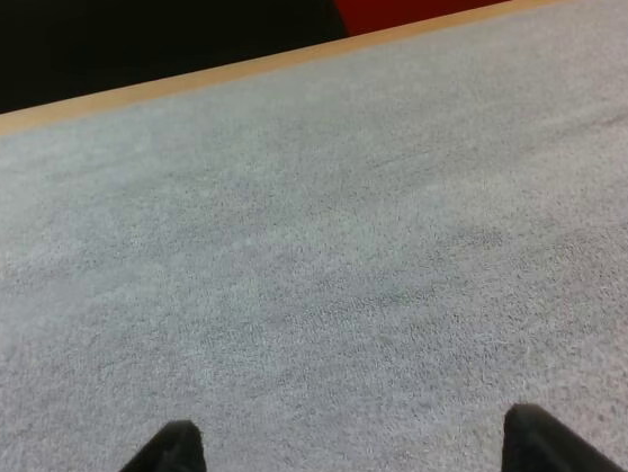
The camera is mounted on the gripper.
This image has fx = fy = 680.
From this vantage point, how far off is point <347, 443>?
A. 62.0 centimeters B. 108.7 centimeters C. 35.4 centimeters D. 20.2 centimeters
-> C.
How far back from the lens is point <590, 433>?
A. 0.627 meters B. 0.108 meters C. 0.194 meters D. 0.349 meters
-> D.
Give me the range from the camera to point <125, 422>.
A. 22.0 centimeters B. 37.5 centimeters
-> B.
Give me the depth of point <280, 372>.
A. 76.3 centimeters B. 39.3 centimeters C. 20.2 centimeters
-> B.
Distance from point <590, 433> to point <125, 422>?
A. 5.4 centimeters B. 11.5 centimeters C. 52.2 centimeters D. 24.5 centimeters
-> D.
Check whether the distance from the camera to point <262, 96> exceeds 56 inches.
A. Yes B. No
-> B.
